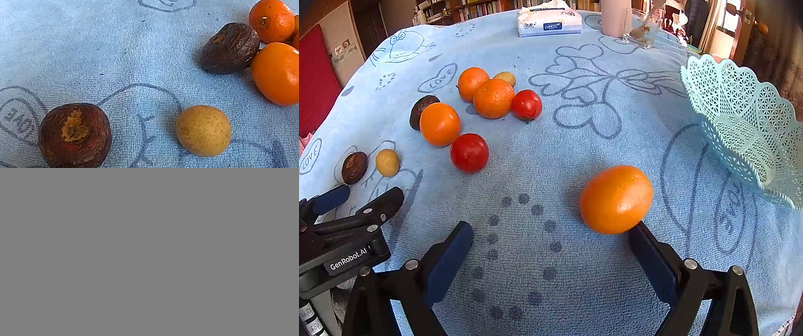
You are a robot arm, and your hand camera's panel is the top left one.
the brown wrinkled fruit at column 75, row 139 → the dark fruit at column 229, row 48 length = 0.10 meters.
the yellowish round fruit at column 203, row 130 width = 0.03 meters.
shallower of the dark fruit at column 229, row 48 and the brown wrinkled fruit at column 75, row 139 = The brown wrinkled fruit.
